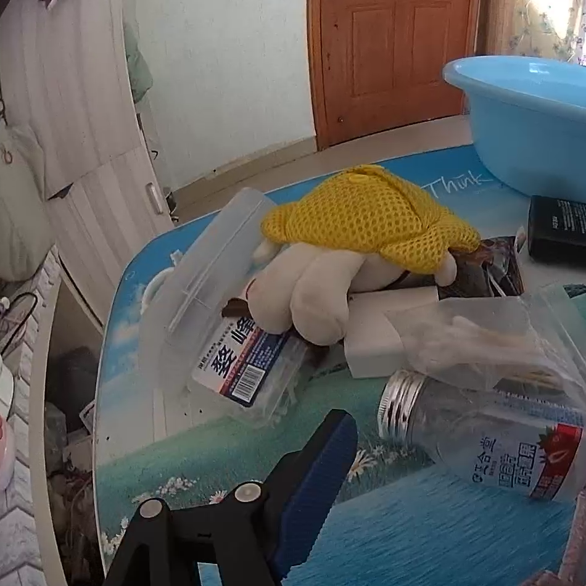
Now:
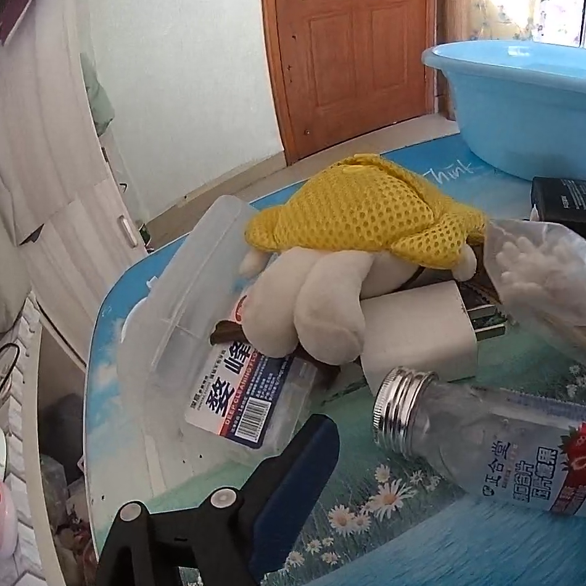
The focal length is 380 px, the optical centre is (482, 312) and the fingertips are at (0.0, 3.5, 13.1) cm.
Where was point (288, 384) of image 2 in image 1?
[282, 358]
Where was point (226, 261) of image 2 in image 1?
[242, 247]
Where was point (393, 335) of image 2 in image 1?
[375, 328]
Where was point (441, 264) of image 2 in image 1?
[423, 270]
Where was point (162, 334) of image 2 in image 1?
[181, 303]
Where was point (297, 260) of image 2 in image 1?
[299, 255]
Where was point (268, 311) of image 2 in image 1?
[270, 295]
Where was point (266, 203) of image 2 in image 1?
[284, 196]
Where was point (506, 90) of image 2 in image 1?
[517, 114]
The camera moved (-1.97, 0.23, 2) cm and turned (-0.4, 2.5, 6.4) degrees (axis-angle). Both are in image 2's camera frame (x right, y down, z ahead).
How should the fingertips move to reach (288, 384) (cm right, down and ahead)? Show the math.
Same point in image 1: (282, 358)
Lens distortion: too large to triangulate
Depth by eye ≈ 12.1 cm
Right of the camera ≈ -6.9 cm
Down from the camera ≈ 2.6 cm
Offset = (right, down, depth) − fingertips = (-6.9, 2.6, 12.1) − (0.0, 3.5, 13.1) = (-6.9, -0.9, -1.0) cm
Between the fingers? no
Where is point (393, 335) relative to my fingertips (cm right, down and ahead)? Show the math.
Same point in image 1: (375, 328)
Lens distortion: small
Without the rotation = (375, 328) rotated by (0.4, -2.5, -6.4) degrees = (359, 338)
Shift in x = 359 − 393 = -34 px
Pixels from centre = 359 − 482 = -123 px
Depth = (focal length × move right − pixels from centre × move ahead) / shift = (380 × (-1.97) − (-123) × 2) / (-34) = (-748.6 − (-246)) / (-34) = -502.6 / (-34) = 14.8 cm
Right of the camera = (x − centre x) × depth / focal length = (393 − 482) × 14.8 / 380 = -3.5 cm
Down from the camera = (y − centre y) × depth / focal length = (335 − 312) × 14.8 / 380 = 0.9 cm
Offset = (right, down, depth) − fingertips = (-3.5, 0.9, 14.8) − (0.0, 3.5, 13.1) = (-3.5, -2.6, 1.7) cm
Between the fingers? no
